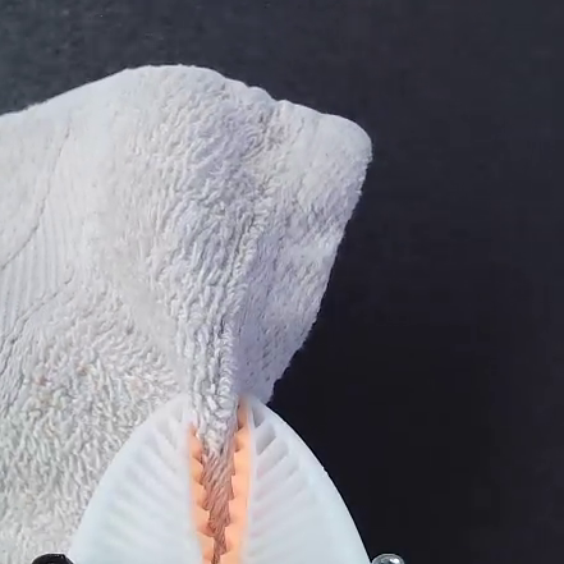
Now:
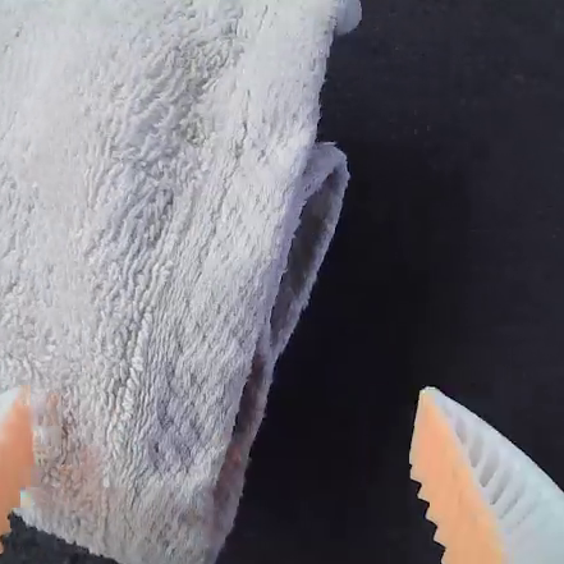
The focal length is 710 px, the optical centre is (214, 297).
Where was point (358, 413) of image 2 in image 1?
out of view
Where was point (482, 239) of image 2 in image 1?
out of view
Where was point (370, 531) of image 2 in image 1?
out of view
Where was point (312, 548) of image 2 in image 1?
out of view
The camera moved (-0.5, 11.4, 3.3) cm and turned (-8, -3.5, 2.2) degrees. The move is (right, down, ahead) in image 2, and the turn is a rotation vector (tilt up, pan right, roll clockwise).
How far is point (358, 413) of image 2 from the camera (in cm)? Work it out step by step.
Match in image 1: out of view, so can't triangulate
Depth ≈ 13.5 cm
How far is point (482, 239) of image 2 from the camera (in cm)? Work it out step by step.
Match in image 1: out of view, so can't triangulate
Depth ≈ 13.5 cm
